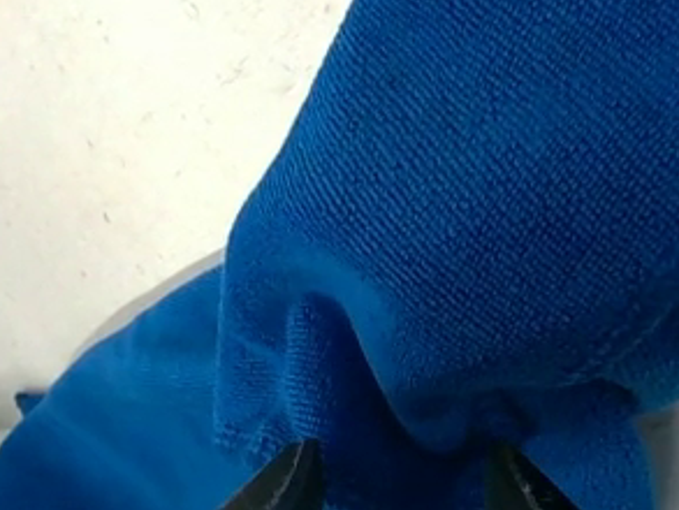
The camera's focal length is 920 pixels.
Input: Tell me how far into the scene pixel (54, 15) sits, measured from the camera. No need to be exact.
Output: 0.24 m
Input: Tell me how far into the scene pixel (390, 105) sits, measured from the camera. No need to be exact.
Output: 0.12 m
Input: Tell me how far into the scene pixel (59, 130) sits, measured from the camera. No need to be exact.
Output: 0.28 m
